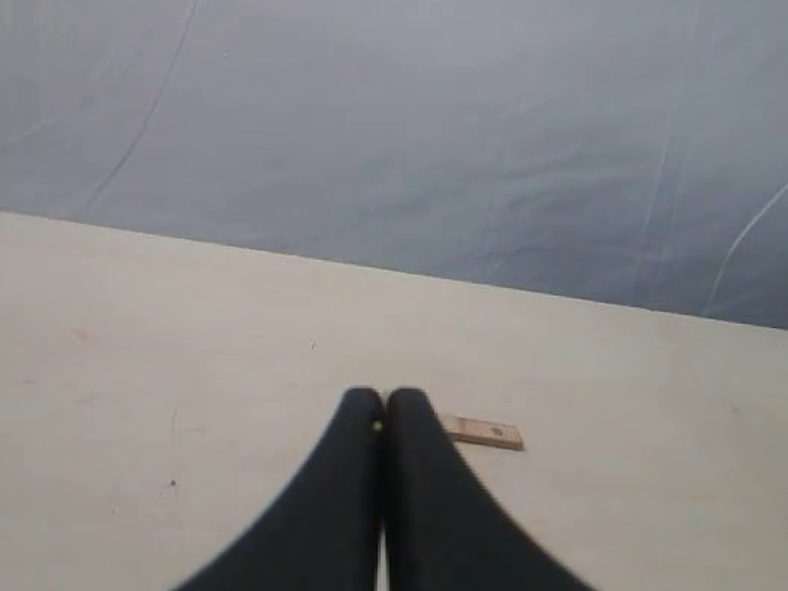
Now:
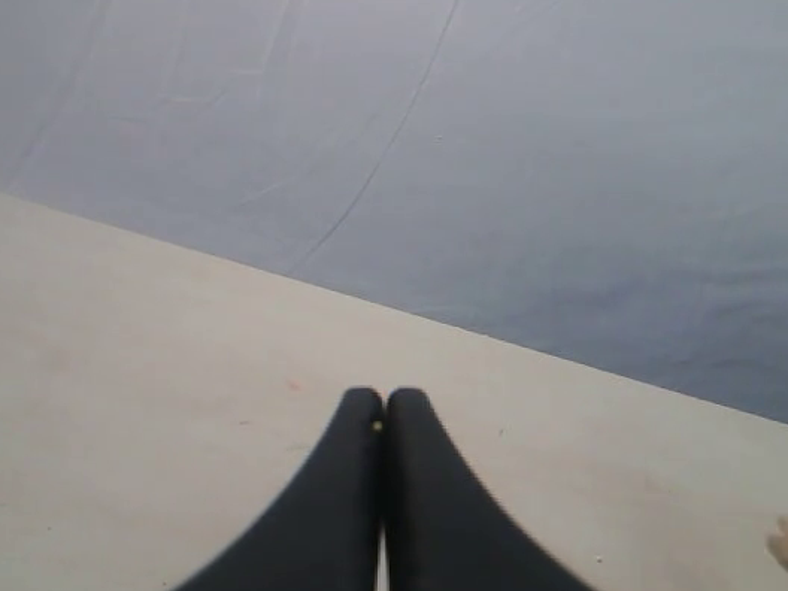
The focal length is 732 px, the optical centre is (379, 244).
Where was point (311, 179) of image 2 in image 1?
[86, 112]
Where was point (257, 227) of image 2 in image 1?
[31, 171]
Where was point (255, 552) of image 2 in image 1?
on the gripper
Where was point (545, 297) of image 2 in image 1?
[352, 211]
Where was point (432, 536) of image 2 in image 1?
on the gripper
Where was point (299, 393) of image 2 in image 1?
[91, 342]
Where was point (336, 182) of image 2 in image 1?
[116, 113]
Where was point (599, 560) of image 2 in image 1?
hidden
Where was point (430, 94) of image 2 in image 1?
[206, 10]
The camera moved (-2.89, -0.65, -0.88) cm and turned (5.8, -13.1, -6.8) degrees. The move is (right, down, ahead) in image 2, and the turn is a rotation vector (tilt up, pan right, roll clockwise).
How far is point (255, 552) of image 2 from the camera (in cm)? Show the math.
Same point in image 1: it moves with the camera, so can't triangulate
Depth by eye ≈ 7.1 cm
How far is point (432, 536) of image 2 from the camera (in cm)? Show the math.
Same point in image 1: it moves with the camera, so can't triangulate
Depth by eye ≈ 7.5 cm
